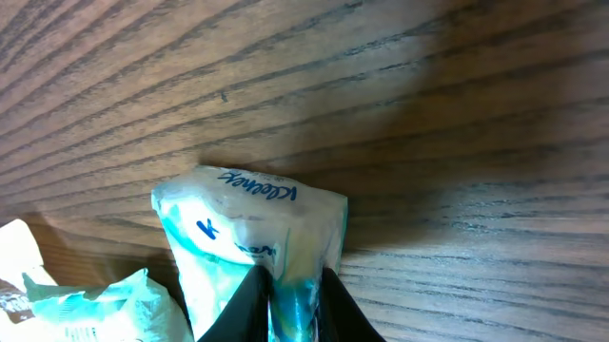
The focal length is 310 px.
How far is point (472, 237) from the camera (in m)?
0.082
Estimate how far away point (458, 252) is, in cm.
8.5
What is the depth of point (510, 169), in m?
0.070
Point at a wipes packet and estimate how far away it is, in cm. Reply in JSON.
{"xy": [127, 312], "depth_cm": 12.3}
